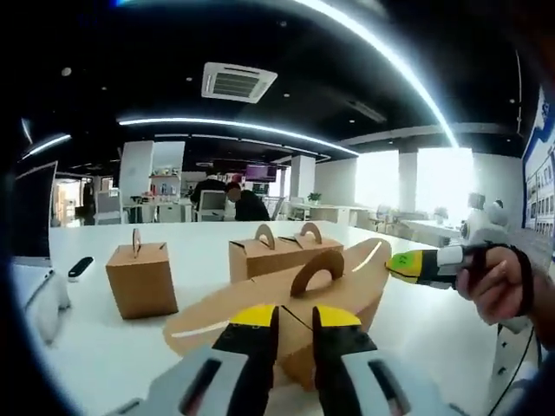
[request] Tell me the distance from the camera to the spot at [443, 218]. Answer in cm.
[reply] 221.4
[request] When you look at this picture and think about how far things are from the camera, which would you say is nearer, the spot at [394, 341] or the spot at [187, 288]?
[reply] spot at [394, 341]
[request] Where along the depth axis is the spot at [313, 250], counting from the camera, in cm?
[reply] 30.5
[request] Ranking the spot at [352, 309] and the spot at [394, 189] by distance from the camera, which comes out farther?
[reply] spot at [394, 189]
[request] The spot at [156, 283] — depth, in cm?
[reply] 18.1
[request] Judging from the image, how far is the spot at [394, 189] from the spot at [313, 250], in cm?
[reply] 472.4
